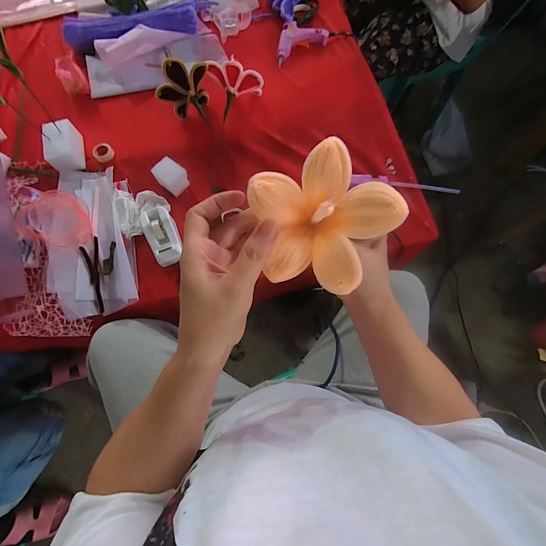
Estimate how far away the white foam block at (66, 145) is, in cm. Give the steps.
Opposite edges: (63, 119), (63, 172)
Actual size: about 10.4 cm
Size in the image = 172 - 119 = 53 px
Focal length: about 290 px
Distance from the camera = focal length * actual size / size in the image = 290 * 10.4 / 53 = 56.9 cm
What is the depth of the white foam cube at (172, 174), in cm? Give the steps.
Opposite edges: (156, 163), (186, 189)
Actual size: about 7.9 cm
Size in the image = sqrt((186 - 156)^2 + (189 - 163)^2) = 40 px
Distance from the camera = focal length * actual size / size in the image = 290 * 7.9 / 40 = 57.3 cm
